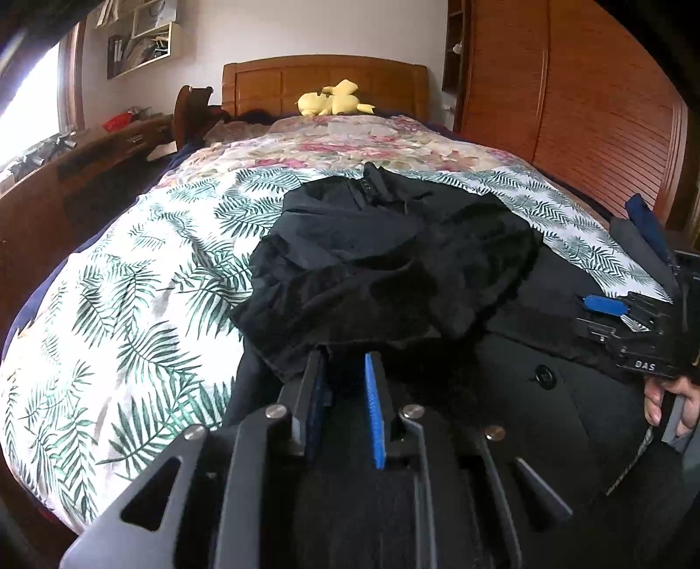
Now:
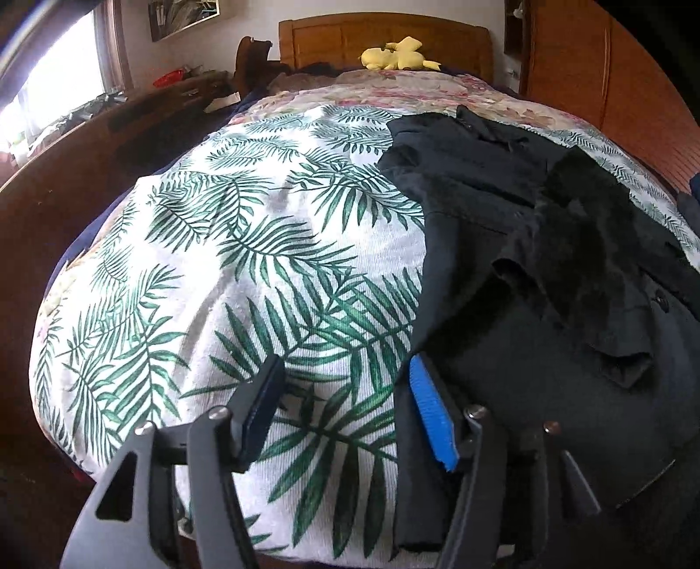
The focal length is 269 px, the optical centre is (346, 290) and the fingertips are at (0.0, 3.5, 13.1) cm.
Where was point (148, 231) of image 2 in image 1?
[74, 322]
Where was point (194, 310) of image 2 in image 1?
[101, 404]
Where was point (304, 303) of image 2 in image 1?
[161, 404]
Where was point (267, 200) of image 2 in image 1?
[152, 303]
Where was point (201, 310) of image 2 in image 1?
[104, 405]
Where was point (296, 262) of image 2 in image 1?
[159, 369]
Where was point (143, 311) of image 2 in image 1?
[71, 398]
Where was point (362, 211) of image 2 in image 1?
[211, 322]
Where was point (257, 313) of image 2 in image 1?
[135, 409]
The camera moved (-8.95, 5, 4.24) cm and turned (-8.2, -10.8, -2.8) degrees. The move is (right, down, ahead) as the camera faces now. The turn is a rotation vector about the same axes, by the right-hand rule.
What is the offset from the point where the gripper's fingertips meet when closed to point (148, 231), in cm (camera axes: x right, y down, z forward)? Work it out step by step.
In image 1: (74, 322)
Lens distortion: too large to triangulate
Estimated depth: about 22.0 cm
Right of the camera: about -20.8 cm
Down from the camera: about -6.1 cm
From the fingertips = (right, down, depth) - fingertips = (-20.8, -6.1, 22.0) - (0.0, 3.5, 13.1) = (-20.8, -9.6, 8.9) cm
Would the fingertips close on that exact spot? no
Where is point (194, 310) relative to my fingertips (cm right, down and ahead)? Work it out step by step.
In image 1: (101, 404)
Lens distortion: too large to triangulate
Estimated depth: about 14.4 cm
Right of the camera: about -9.2 cm
Down from the camera: about 1.2 cm
From the fingertips = (right, down, depth) - fingertips = (-9.2, 1.2, 14.4) - (0.0, 3.5, 13.1) = (-9.2, -2.3, 1.3) cm
Would the fingertips close on that exact spot? no
